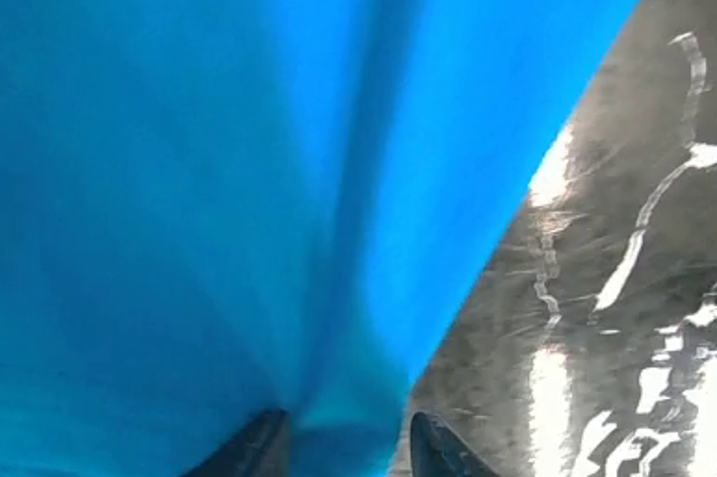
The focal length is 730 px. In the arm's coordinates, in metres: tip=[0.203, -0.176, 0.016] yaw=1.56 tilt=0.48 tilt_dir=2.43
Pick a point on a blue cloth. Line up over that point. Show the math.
Blue cloth: pixel (132, 169)
Where the gripper would land: (342, 432)
Gap right in the image ~ -0.035 m
Gap up in the image ~ 0.057 m
Image right, in the arm's axes = (cos(yaw), sin(yaw)) = (cos(1.56), sin(1.56)) = (0.011, 1.000)
Image up, in the arm's axes = (-sin(yaw), cos(yaw)) = (-1.000, 0.011)
Move = gap right * image right + gap up * image up = -0.035 * (0.011, 1.000) + 0.057 * (-1.000, 0.011) = (-0.057, -0.034) m
Target = tip + move = (0.203, -0.176) + (-0.057, -0.034) = (0.146, -0.210) m
Length of the move = sqrt((-0.057)**2 + (-0.034)**2) = 0.066 m
Lined up before the move (within 0.02 m)? 0.066 >= 0.02, so no
